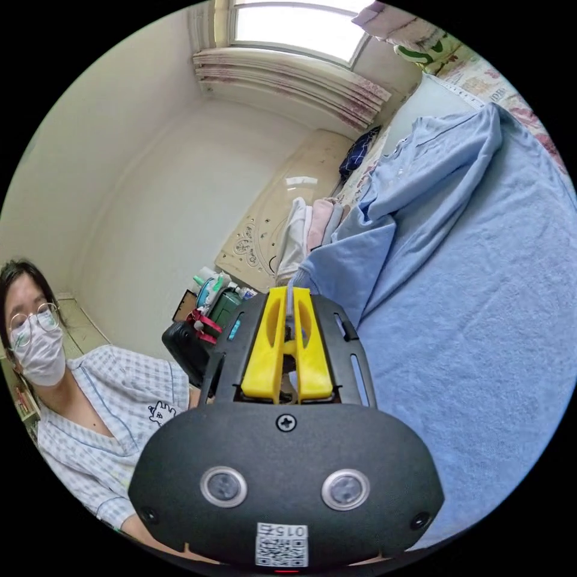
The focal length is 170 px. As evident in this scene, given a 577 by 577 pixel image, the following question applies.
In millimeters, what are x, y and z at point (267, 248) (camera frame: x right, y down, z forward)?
(-186, -396, 1487)

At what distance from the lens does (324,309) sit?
96mm

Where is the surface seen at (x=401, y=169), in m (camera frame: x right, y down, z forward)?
(0.284, -0.307, 0.301)

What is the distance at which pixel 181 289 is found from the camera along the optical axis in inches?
59.04

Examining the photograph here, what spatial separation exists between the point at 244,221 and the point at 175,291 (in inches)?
38.57

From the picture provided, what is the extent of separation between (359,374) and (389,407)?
105 mm

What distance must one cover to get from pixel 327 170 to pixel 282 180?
1.610ft

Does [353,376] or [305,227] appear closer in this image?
[353,376]

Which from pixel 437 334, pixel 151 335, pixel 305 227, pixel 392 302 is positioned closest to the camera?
pixel 437 334

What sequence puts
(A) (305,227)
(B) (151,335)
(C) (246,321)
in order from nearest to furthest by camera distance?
1. (C) (246,321)
2. (A) (305,227)
3. (B) (151,335)

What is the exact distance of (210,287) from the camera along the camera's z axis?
1.222 m

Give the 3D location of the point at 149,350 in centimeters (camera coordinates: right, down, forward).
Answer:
(-153.7, 64.6, 145.0)

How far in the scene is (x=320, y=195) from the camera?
1497 millimetres

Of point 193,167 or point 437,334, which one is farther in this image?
point 193,167

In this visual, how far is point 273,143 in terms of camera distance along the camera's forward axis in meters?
1.581

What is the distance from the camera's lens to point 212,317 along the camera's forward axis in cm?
116.8

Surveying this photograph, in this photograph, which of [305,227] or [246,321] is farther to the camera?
[305,227]

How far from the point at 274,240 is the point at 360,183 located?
0.891 m

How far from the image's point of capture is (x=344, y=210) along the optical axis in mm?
736

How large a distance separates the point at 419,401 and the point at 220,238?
5.670ft

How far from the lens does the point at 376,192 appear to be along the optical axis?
409 millimetres

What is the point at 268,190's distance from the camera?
154.8cm

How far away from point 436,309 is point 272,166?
204.2 cm
